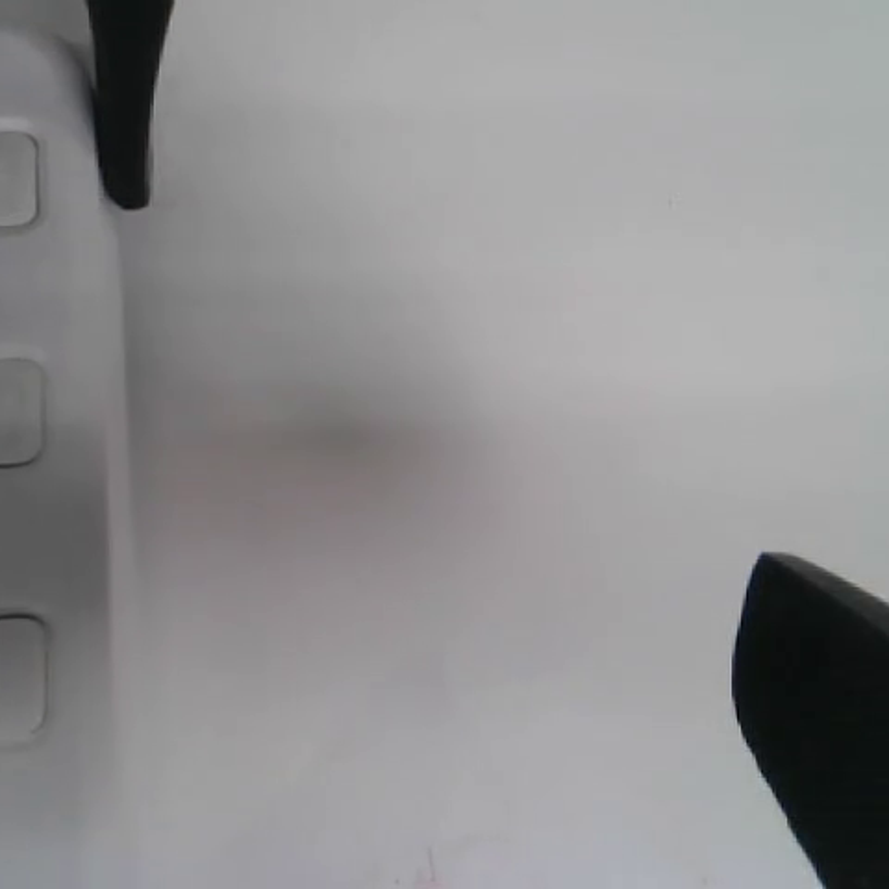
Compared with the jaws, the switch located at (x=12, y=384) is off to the left.
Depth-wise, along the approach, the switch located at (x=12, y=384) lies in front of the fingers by five centimetres.
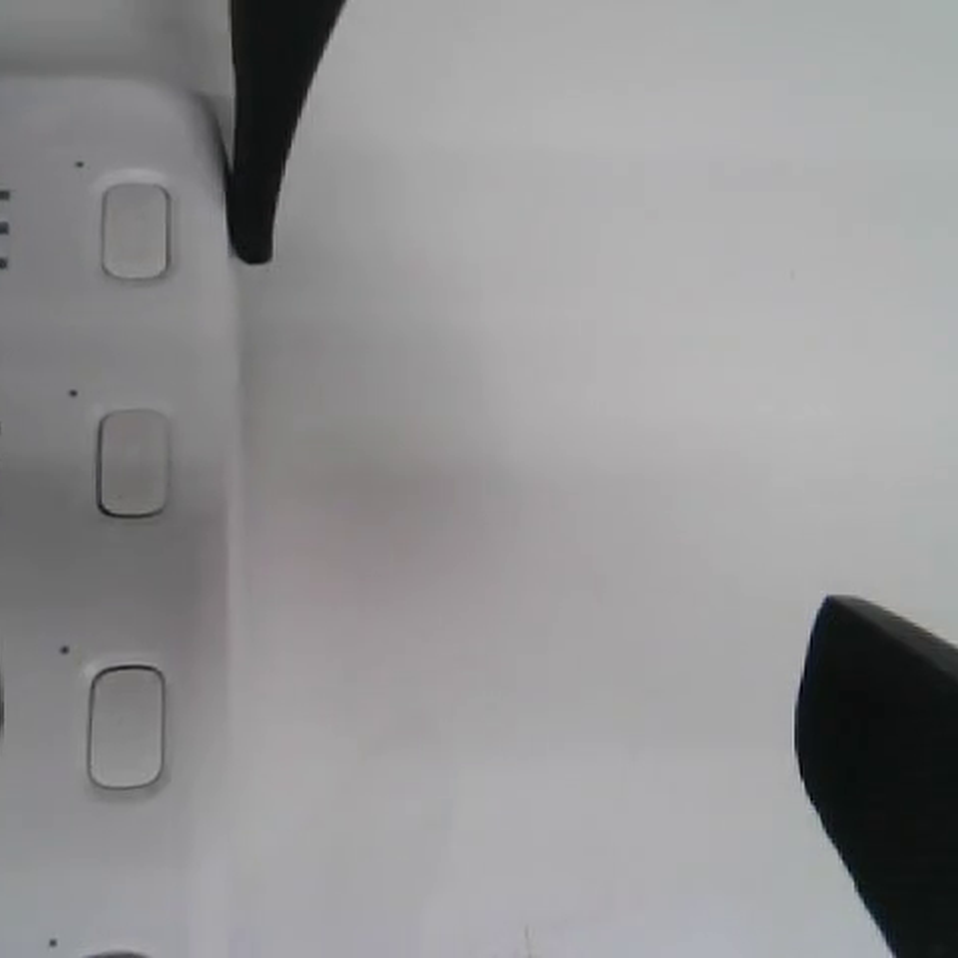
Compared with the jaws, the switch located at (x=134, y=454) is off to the left.
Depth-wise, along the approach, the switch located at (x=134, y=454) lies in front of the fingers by five centimetres.
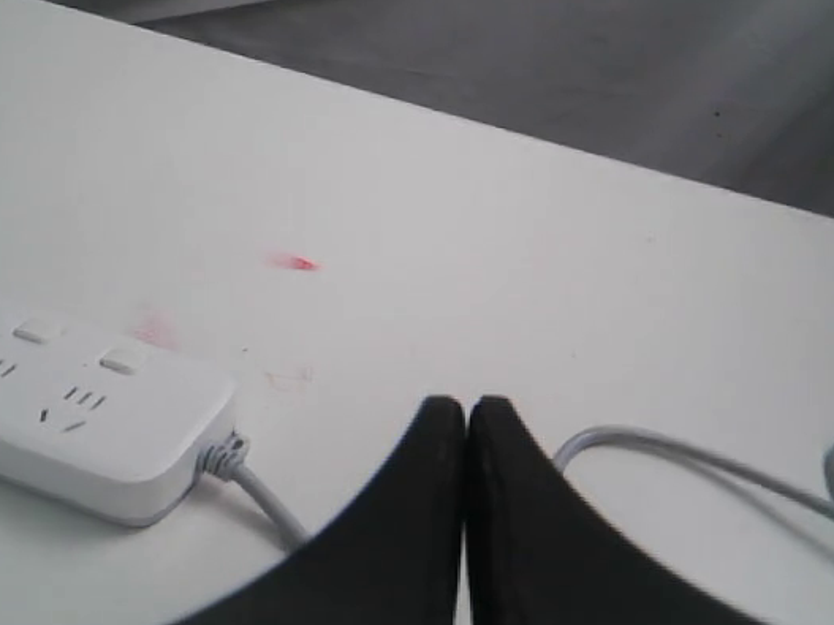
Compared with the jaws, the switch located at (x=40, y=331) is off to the left.
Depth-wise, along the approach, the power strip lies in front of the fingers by seventeen centimetres.
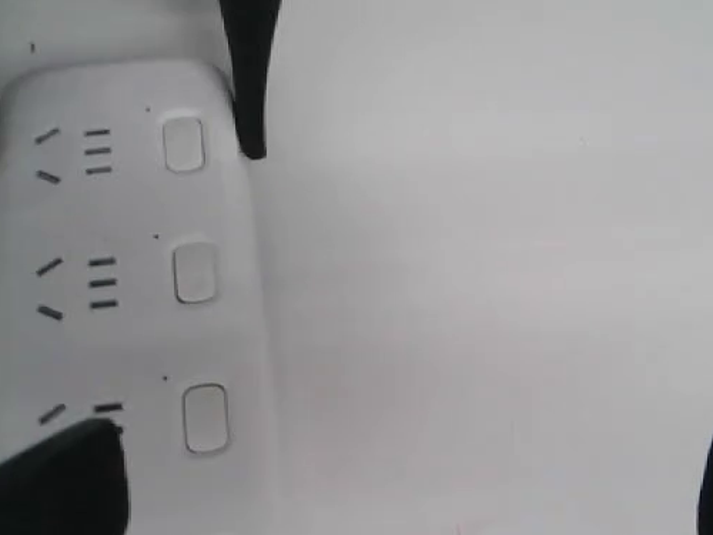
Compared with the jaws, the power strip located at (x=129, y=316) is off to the left.
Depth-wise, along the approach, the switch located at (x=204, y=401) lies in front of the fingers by seven centimetres.
